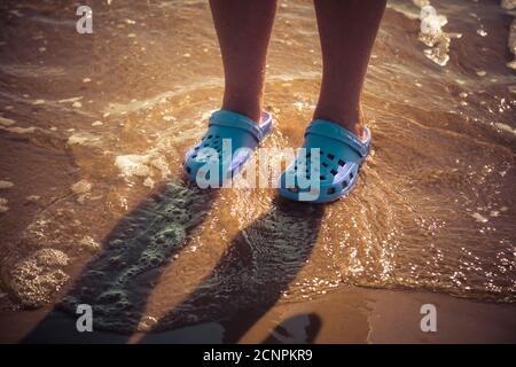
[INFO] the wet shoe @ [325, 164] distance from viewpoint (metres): 1.39
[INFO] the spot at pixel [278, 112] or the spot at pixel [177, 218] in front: spot at pixel [177, 218]
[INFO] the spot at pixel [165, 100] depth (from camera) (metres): 1.68
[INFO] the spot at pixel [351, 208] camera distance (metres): 1.38
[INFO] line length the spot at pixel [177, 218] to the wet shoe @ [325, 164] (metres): 0.32
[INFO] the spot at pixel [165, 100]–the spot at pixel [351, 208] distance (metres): 0.57
